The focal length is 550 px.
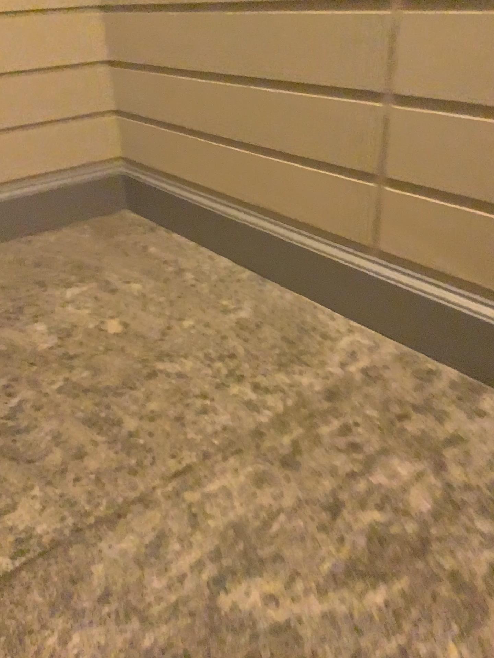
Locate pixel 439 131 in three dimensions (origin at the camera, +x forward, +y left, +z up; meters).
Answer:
(1.88, -0.66, 0.65)

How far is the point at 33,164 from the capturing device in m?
3.49

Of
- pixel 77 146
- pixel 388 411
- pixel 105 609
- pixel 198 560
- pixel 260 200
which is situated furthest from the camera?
pixel 77 146

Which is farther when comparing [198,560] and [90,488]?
[90,488]

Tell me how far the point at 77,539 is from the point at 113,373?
78cm

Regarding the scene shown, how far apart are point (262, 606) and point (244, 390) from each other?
2.79ft

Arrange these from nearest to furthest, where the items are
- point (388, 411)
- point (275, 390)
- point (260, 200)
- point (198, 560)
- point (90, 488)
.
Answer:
point (198, 560)
point (90, 488)
point (388, 411)
point (275, 390)
point (260, 200)

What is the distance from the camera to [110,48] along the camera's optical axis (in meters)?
3.39

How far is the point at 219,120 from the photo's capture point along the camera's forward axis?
281 centimetres

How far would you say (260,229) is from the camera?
279 cm

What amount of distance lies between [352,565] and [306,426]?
1.77ft

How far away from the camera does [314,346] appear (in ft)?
7.55

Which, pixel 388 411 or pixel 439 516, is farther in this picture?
pixel 388 411

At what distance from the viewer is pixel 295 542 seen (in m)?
1.49

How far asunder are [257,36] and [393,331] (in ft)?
4.60

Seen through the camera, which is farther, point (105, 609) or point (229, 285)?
point (229, 285)

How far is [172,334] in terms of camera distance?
242cm

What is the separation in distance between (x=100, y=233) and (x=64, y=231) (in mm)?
262

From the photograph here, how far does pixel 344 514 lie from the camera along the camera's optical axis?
1.56m

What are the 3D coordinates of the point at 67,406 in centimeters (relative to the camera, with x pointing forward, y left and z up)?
(203, 66, -31)

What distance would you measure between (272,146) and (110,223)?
4.85ft

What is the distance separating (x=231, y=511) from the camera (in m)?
1.59

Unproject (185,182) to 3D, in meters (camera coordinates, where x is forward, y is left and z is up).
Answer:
(3.25, 0.36, 0.82)
